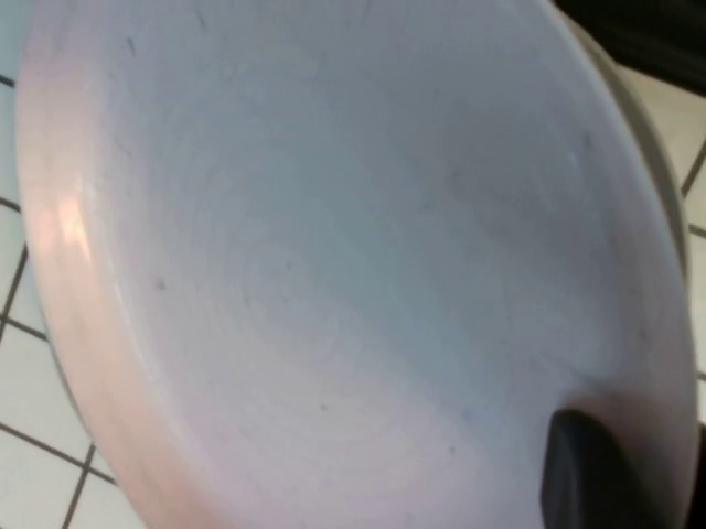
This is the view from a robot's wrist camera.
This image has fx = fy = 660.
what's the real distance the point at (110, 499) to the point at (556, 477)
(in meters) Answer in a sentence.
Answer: It's about 0.228 m.
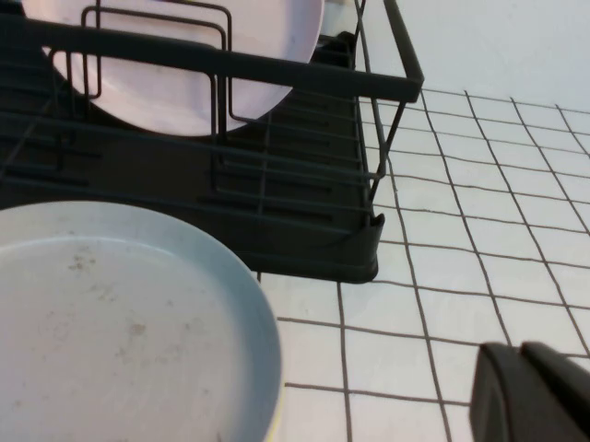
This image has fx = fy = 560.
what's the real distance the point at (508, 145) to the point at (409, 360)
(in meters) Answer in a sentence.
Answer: It's about 0.271 m.
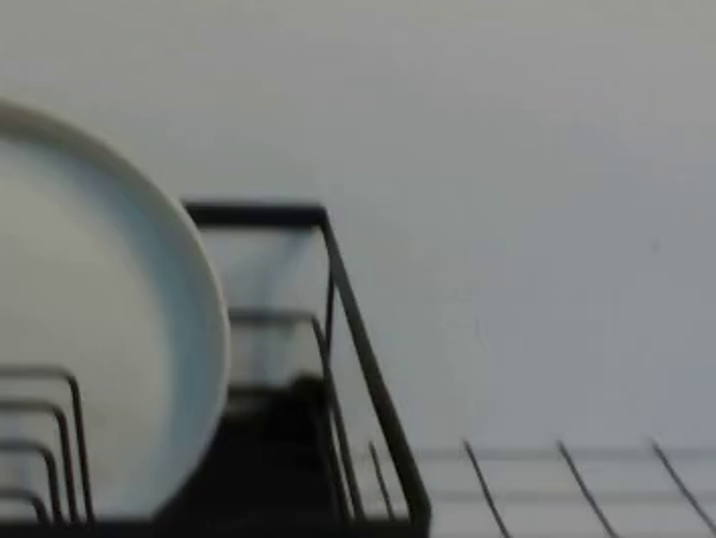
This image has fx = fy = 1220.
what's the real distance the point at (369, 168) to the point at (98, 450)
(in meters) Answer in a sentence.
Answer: It's about 0.187 m.
